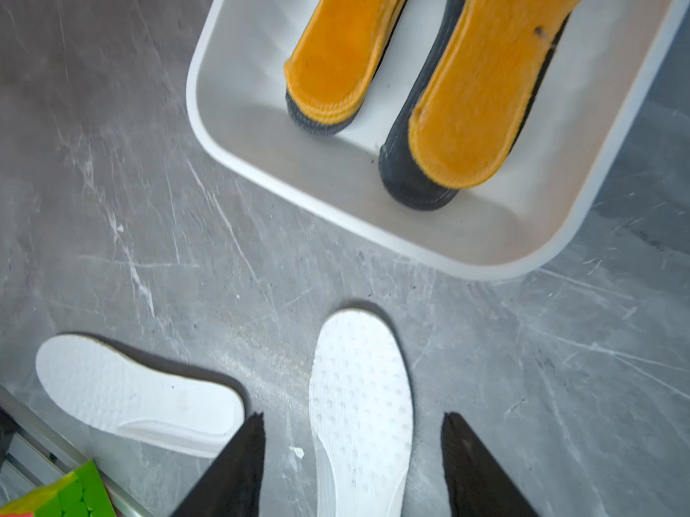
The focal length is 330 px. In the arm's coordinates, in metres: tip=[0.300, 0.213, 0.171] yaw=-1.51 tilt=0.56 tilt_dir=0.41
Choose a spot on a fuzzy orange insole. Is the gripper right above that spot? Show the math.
Fuzzy orange insole: at (332, 62)
Going straight down, the gripper lands at: (399, 330)
Gap right in the image ~ -0.042 m
Gap up in the image ~ 0.176 m
Image right, in the arm's axes = (cos(yaw), sin(yaw)) = (cos(-1.51), sin(-1.51)) = (0.061, -0.998)
Image up, in the arm's axes = (-sin(yaw), cos(yaw)) = (0.998, 0.061)
Move = gap right * image right + gap up * image up = -0.042 * (0.061, -0.998) + 0.176 * (0.998, 0.061) = (0.173, 0.053) m
Goal = tip + move = (0.300, 0.213) + (0.173, 0.053) = (0.473, 0.266) m
Length of the move = sqrt(0.173**2 + 0.053**2) = 0.181 m
Lined up (within 0.02 m)? 0.181 >= 0.02, so no
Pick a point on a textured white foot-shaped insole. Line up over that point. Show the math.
Textured white foot-shaped insole: at (176, 413)
Going straight down, the gripper lands at: (399, 330)
Gap right in the image ~ -0.190 m
Gap up in the image ~ -0.075 m
Image right, in the arm's axes = (cos(yaw), sin(yaw)) = (cos(-1.51), sin(-1.51)) = (0.061, -0.998)
Image up, in the arm's axes = (-sin(yaw), cos(yaw)) = (0.998, 0.061)
Move = gap right * image right + gap up * image up = -0.190 * (0.061, -0.998) + (-0.075) * (0.998, 0.061) = (-0.086, 0.185) m
Goal = tip + move = (0.300, 0.213) + (-0.086, 0.185) = (0.214, 0.398) m
Length of the move = sqrt((-0.086)**2 + 0.185**2) = 0.204 m
Lined up before the move (within 0.02 m)? 0.204 >= 0.02, so no
